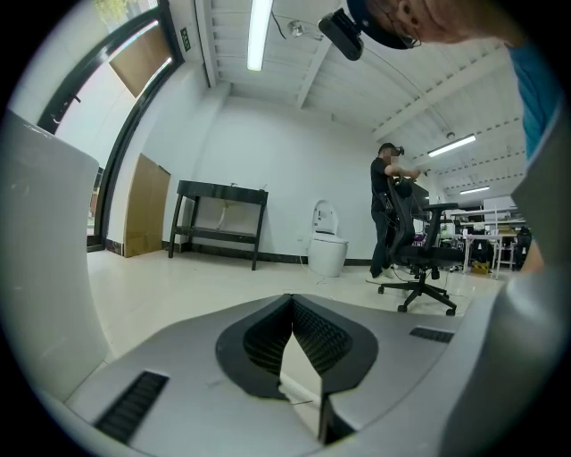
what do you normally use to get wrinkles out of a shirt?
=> an iron or a steamer
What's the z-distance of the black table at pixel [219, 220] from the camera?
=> approx. 5.9 ft
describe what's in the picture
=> A fisheye view over a grey and black gripper shows a bright room with a toilet, a black stand, an office chair, a person standing near the chair and another leaning in close at the top right.
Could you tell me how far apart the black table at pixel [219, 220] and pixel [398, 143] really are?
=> approx. 14.2 ft
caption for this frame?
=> Gripper's fisheye view of a white-walled workspace
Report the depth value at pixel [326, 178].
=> approx. 7.1 ft
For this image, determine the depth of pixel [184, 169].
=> approx. 4.9 ft
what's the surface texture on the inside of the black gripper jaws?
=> ridged, grid-like texture
